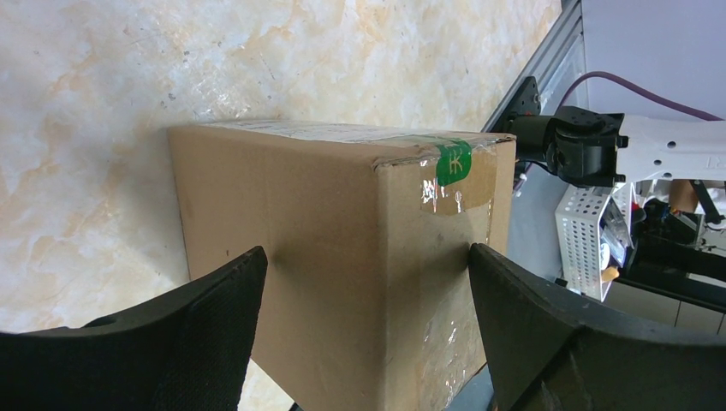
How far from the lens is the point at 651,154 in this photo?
0.394 meters

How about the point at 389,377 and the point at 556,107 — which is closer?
the point at 389,377

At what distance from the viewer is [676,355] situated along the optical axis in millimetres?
49

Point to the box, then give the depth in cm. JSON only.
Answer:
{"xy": [342, 258], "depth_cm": 11.9}

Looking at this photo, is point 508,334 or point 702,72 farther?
point 702,72

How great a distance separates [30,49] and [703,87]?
2.841 ft

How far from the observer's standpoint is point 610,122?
425 mm

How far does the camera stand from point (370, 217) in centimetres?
10.6

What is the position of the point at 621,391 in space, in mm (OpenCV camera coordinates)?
(42, 31, 61)

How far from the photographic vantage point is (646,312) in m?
3.872

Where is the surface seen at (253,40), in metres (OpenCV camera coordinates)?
(-0.079, -0.113, 0.252)

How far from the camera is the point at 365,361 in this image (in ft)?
0.402

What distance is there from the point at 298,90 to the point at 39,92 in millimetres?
153

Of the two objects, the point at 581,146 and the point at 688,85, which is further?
the point at 688,85

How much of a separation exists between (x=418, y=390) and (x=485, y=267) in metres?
0.053

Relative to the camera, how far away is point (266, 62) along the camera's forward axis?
0.858 feet

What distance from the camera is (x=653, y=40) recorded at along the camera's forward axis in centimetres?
61.4

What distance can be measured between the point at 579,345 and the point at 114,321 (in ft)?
0.305
